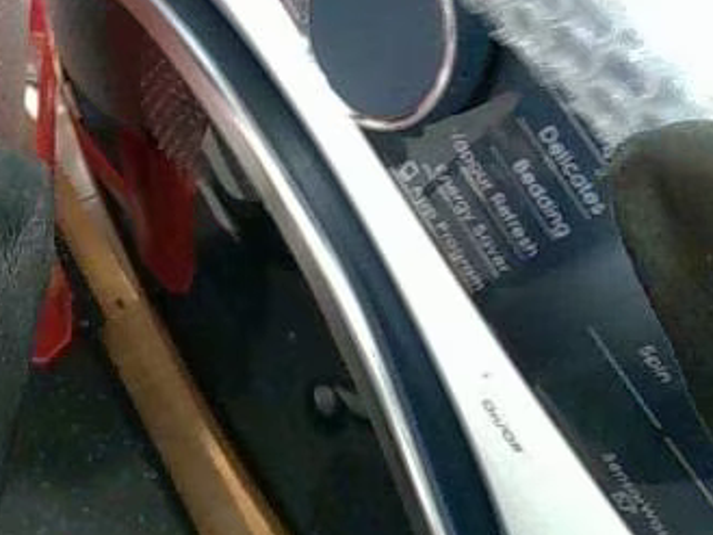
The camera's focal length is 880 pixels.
Q: How far is the point at (293, 185) to the point at (473, 228)?
(A) 302 millimeters
(B) 186 millimeters
(C) 115 millimeters
(D) 71 millimeters
A: (D) 71 millimeters
Q: Between the point at (391, 310) and the point at (150, 18), how far is it?
(A) 131 millimeters
(B) 881 millimeters
(C) 247 millimeters
(D) 467 millimeters
A: (A) 131 millimeters
Q: Estimate depth: the point at (293, 185).
(A) 759 millimeters
(B) 152 millimeters
(C) 260 millimeters
(D) 444 millimeters
A: (C) 260 millimeters
Q: Tell me if the point at (349, 165) is beyond 500 millimeters from the camera.
(A) No
(B) Yes
A: (A) No
Q: Taking depth into account, what's the distance between the point at (150, 484) and the point at (349, 165)?
(A) 246 millimeters
(B) 503 millimeters
A: (B) 503 millimeters
Q: Along the viewing direction, how far away is the point at (150, 18)?
(A) 291 millimeters
(B) 555 millimeters
(C) 152 millimeters
(D) 80 millimeters
A: (A) 291 millimeters
Q: Ranking the point at (391, 310) and the point at (473, 228) by distance from the camera, which comes out farther?
(A) the point at (391, 310)
(B) the point at (473, 228)
A: (A) the point at (391, 310)
